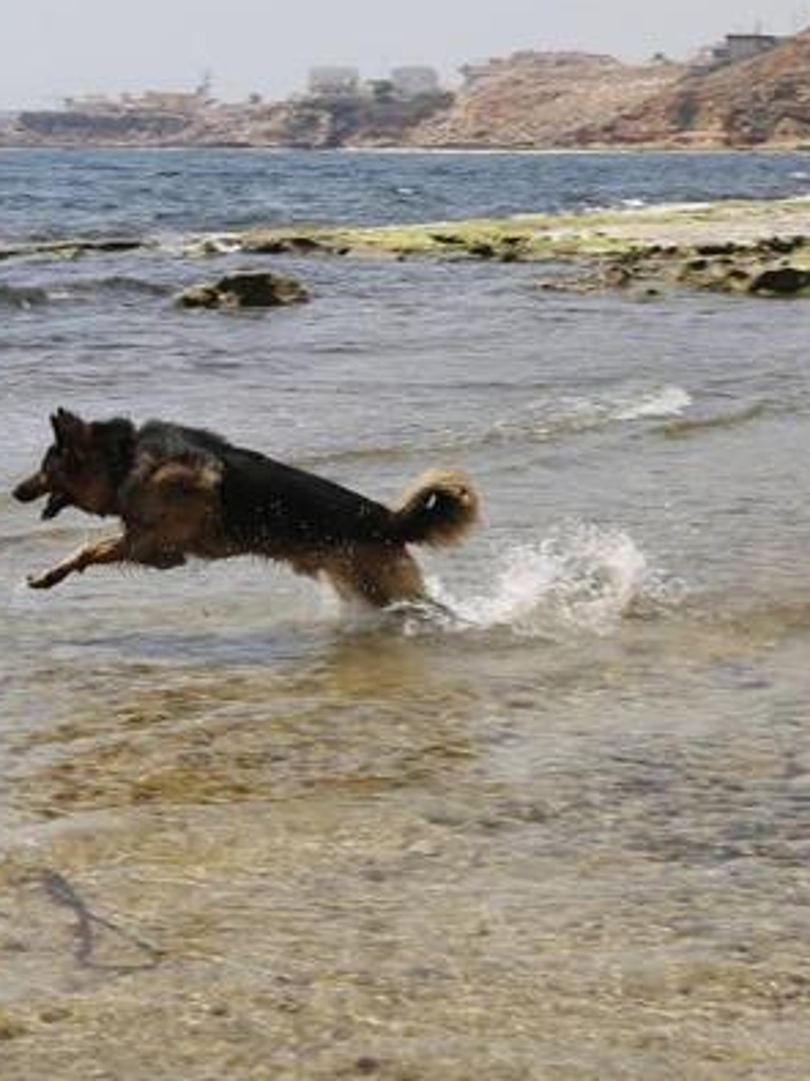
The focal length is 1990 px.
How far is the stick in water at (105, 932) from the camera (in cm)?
552.3
